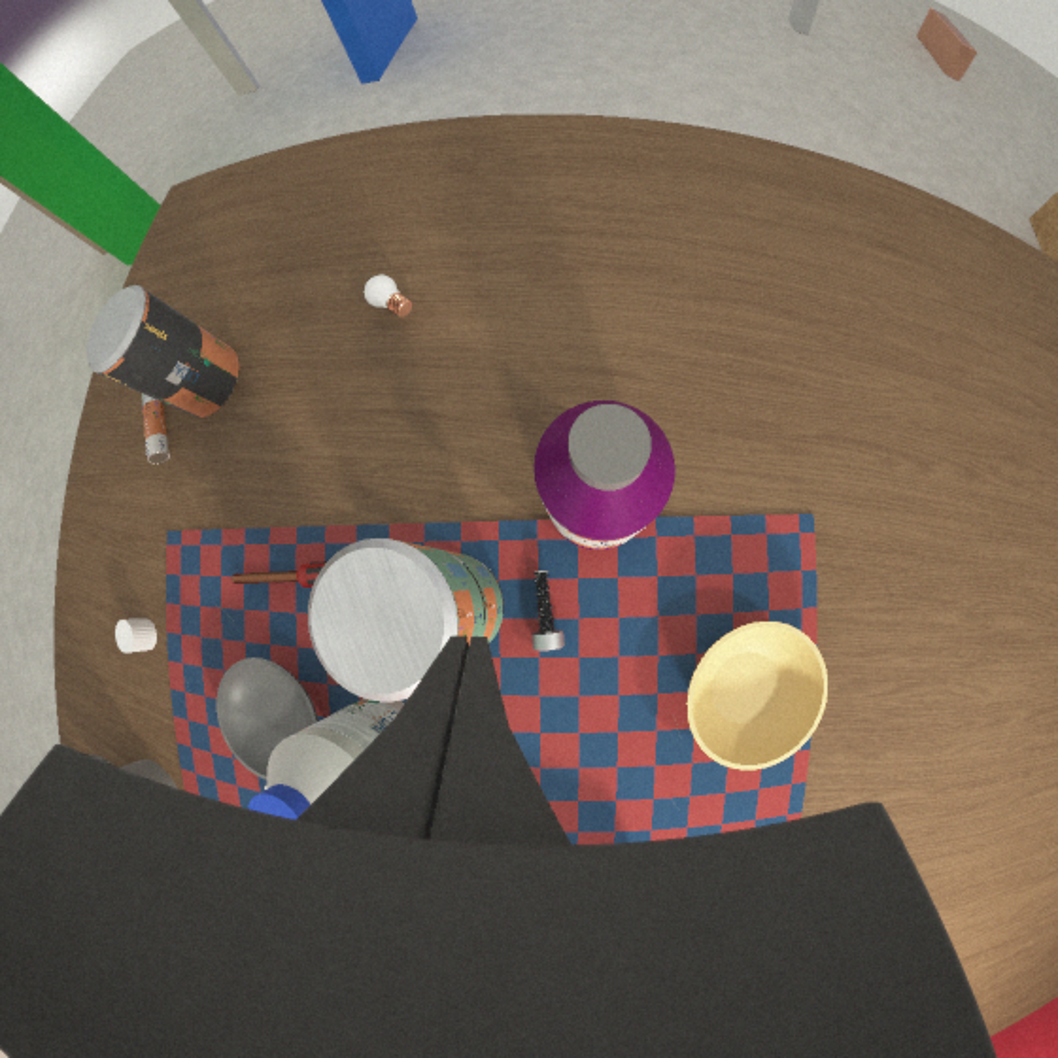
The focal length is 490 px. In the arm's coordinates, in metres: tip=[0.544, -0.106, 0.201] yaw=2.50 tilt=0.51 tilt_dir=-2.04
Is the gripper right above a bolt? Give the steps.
Bolt: at (545, 616)
Spot straight below the gripper: (526, 611)
Error right in the picture ≈ 0.013 m
Error up in the picture ≈ -0.002 m
Picture right, in the arm's axes = (cos(yaw), sin(yaw)) = (cos(2.50), sin(2.50)) = (-0.801, 0.598)
Picture up, in the arm's axes = (-sin(yaw), cos(yaw)) = (-0.598, -0.801)
Move = error right × picture right + error up × picture up = 0.013 × (-0.801, 0.598) + (-0.002) × (-0.598, -0.801) = (-0.009, 0.009) m
New position = tip + move = (0.544, -0.106) + (-0.009, 0.009) = (0.535, -0.097) m
Distance to move = √((-0.009)² + 0.009²) = 0.013 m
Lined up (within 0.02 m)? 0.013 < 0.02, so yes
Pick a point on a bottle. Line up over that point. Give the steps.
Bottle: at (607, 463)
Spot straight below the gripper: (526, 611)
Error right in the picture ≈ 0.043 m
Error up in the picture ≈ 0.062 m
Picture right, in the arm's axes = (cos(yaw), sin(yaw)) = (cos(2.50), sin(2.50)) = (-0.801, 0.598)
Picture up, in the arm's axes = (-sin(yaw), cos(yaw)) = (-0.598, -0.801)
Move = error right × picture right + error up × picture up = 0.043 × (-0.801, 0.598) + 0.062 × (-0.598, -0.801) = (-0.072, -0.024) m
New position = tip + move = (0.544, -0.106) + (-0.072, -0.024) = (0.472, -0.130) m
Distance to move = √((-0.072)² + (-0.024)²) = 0.076 m
Already lined up (within 0.02 m)? 0.076 ≥ 0.02, so no
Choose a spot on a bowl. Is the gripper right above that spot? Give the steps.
Bowl: at (756, 696)
Spot straight below the gripper: (526, 611)
Error right in the picture ≈ 0.146 m
Error up in the picture ≈ -0.054 m
Picture right, in the arm's axes = (cos(yaw), sin(yaw)) = (cos(2.50), sin(2.50)) = (-0.801, 0.598)
Picture up, in the arm's axes = (-sin(yaw), cos(yaw)) = (-0.598, -0.801)
Move = error right × picture right + error up × picture up = 0.146 × (-0.801, 0.598) + (-0.054) × (-0.598, -0.801) = (-0.085, 0.131) m
New position = tip + move = (0.544, -0.106) + (-0.085, 0.131) = (0.459, 0.025) m
Distance to move = √((-0.085)² + 0.131²) = 0.156 m
Lined up (within 0.02 m)? 0.156 ≥ 0.02, so no
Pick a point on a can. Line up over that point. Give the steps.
Can: at (397, 613)
Spot straight below the gripper: (526, 611)
Error right in the picture ≈ -0.036 m
Error up in the picture ≈ 0.006 m
Picture right, in the arm's axes = (cos(yaw), sin(yaw)) = (cos(2.50), sin(2.50)) = (-0.801, 0.598)
Picture up, in the arm's axes = (-sin(yaw), cos(yaw)) = (-0.598, -0.801)
Move = error right × picture right + error up × picture up = -0.036 × (-0.801, 0.598) + 0.006 × (-0.598, -0.801) = (0.025, -0.026) m
New position = tip + move = (0.544, -0.106) + (0.025, -0.026) = (0.569, -0.132) m
Distance to move = √(0.025² + (-0.026)²) = 0.036 m
Already lined up (within 0.02 m)? 0.036 ≥ 0.02, so no
